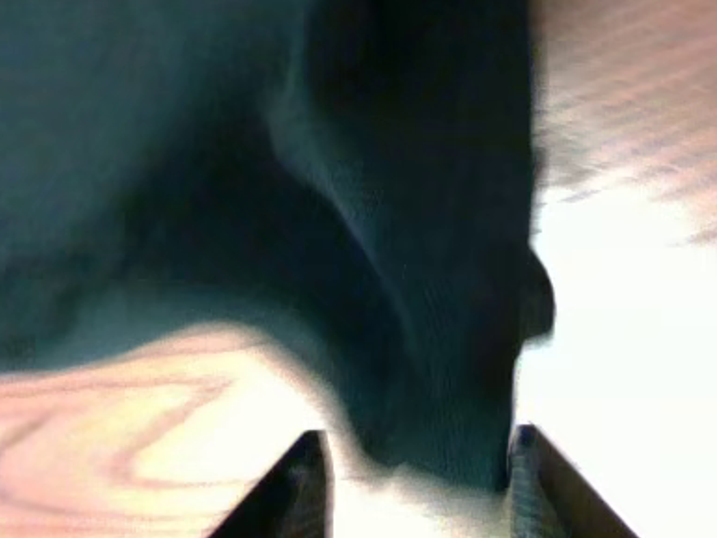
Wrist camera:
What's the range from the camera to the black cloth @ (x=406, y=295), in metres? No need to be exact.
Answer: 0.19 metres
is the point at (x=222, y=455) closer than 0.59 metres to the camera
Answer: Yes
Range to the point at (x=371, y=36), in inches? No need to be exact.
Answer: 7 inches
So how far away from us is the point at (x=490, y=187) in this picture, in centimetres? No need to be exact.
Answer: 18 centimetres
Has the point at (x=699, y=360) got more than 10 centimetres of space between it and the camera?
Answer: Yes
